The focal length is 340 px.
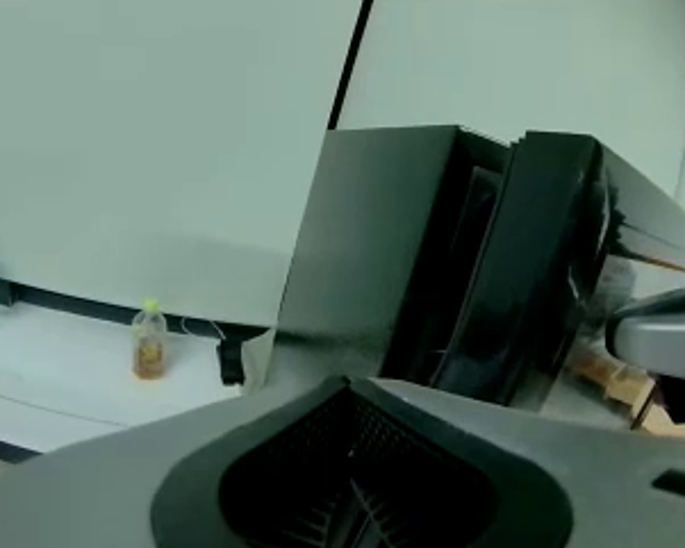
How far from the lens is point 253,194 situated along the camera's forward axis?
2.650 feet

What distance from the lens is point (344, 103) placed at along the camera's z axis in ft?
2.679

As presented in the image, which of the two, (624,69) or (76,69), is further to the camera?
(624,69)

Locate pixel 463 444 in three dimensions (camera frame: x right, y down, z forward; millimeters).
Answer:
(28, 41, 76)

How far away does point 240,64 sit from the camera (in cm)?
67.6

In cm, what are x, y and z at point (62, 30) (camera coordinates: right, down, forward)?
(-64.5, -51.8, 52.5)

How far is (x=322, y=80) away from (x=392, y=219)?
66.5 centimetres

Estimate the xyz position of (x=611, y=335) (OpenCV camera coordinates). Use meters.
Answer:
(0.139, 0.037, 0.153)

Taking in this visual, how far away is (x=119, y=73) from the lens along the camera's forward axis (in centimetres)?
60.8

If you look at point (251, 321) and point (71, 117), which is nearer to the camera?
point (71, 117)

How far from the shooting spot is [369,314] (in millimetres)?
252

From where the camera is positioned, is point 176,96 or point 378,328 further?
point 176,96

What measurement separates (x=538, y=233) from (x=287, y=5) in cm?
82.1

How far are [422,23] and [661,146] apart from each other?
1.319 metres

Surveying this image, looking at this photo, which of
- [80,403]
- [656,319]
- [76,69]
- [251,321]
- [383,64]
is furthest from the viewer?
[251,321]

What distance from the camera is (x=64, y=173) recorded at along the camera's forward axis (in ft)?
2.160

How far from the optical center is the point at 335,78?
0.746m

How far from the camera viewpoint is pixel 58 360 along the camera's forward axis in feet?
2.313

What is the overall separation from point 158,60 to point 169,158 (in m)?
0.227

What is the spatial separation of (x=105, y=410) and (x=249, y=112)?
778 mm

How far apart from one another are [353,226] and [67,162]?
764 millimetres

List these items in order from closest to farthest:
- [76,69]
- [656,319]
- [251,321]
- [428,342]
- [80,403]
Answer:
1. [656,319]
2. [428,342]
3. [76,69]
4. [80,403]
5. [251,321]

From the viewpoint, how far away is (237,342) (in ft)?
3.154
